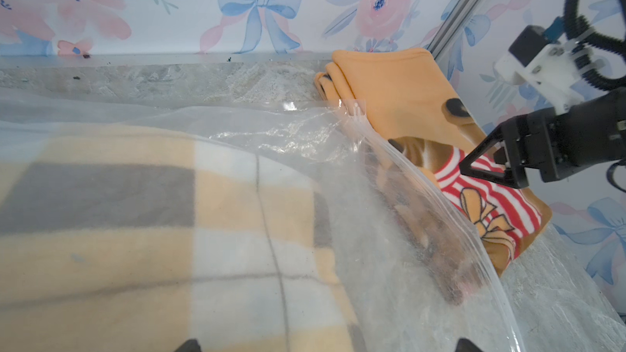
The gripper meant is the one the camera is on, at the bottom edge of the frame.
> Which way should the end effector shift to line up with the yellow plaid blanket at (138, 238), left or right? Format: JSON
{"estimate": "left"}
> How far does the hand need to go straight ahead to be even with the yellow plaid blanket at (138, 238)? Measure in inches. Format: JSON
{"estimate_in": 2.7}
